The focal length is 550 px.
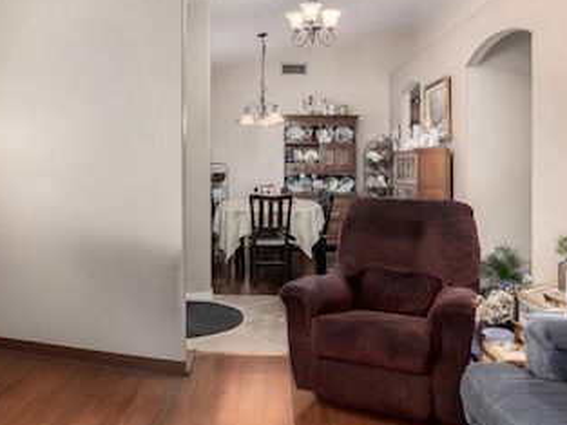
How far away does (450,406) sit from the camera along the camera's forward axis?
2.62 m

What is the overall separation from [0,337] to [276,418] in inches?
78.2

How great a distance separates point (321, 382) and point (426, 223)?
3.47 ft

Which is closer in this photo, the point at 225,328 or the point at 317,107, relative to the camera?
the point at 225,328

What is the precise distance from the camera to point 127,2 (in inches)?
126

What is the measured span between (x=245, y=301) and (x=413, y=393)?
2.52 metres

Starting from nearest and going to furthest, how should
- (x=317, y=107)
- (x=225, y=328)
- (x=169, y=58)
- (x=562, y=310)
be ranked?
(x=562, y=310), (x=169, y=58), (x=225, y=328), (x=317, y=107)

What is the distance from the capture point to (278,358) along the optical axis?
358 cm

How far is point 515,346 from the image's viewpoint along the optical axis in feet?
8.65

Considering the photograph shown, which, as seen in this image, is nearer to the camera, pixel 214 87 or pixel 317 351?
pixel 317 351

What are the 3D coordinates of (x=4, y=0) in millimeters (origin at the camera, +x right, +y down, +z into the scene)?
(-1800, -1367, 3377)

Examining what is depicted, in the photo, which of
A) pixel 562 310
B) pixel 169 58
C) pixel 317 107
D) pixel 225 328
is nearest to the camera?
pixel 562 310

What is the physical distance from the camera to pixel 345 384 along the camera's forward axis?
2793mm

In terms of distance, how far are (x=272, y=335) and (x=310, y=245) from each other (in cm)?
164

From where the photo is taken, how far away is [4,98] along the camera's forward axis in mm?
3432

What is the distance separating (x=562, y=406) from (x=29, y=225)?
3.05 meters

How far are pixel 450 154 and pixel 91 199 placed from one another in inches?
127

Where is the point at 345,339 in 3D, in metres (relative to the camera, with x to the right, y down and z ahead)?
(0.29, 0.60, 2.75)

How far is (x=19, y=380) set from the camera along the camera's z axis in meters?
3.17

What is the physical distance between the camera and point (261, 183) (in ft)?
24.4

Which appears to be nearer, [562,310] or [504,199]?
[562,310]

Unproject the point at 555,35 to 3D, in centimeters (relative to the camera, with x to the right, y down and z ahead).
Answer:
(156, -103, 312)

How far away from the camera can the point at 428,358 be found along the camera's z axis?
261 cm
